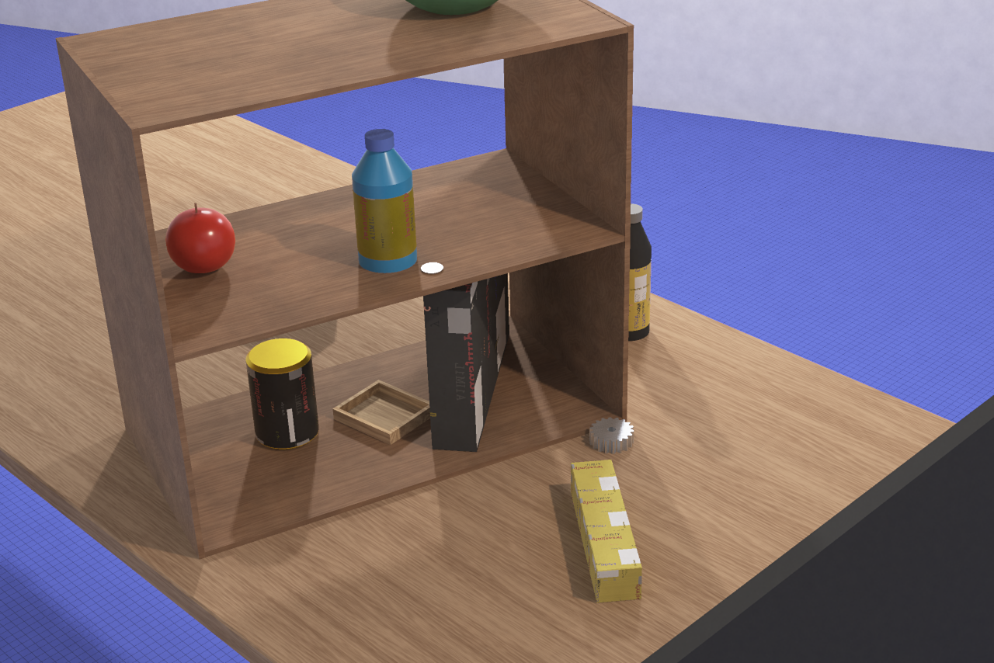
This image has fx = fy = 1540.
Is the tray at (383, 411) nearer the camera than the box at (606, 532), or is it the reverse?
box
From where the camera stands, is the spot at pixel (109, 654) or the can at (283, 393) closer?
can at (283, 393)
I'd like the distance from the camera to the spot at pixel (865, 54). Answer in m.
4.58
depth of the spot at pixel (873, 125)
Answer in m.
4.67
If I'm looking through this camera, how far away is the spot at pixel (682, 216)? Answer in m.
4.25
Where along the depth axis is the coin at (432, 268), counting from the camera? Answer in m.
1.64
